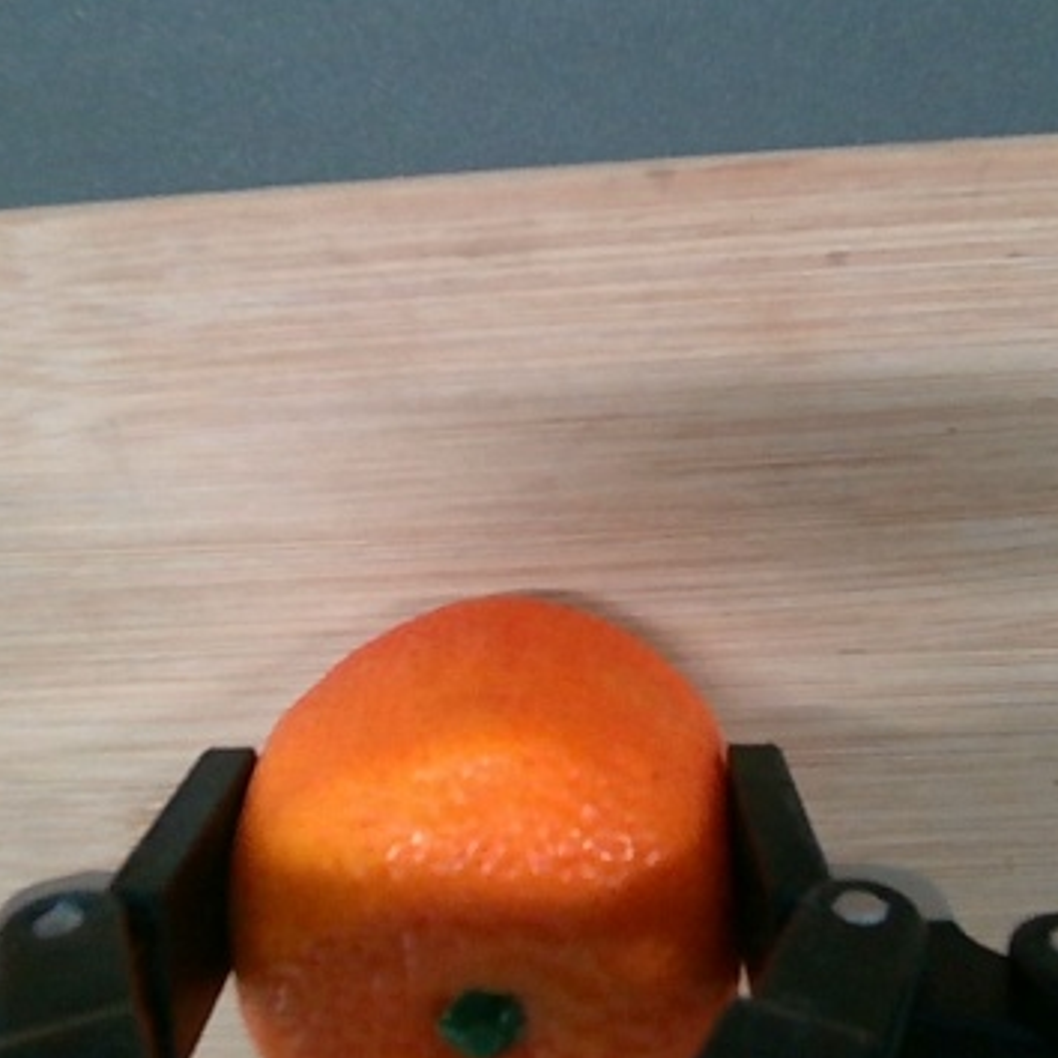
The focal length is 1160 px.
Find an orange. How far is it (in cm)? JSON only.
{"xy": [482, 889], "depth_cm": 12.3}
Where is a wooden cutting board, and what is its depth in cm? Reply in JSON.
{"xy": [1053, 485], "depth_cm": 16.6}
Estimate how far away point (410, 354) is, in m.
0.167
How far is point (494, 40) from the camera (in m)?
0.169
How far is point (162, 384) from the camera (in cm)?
17.0
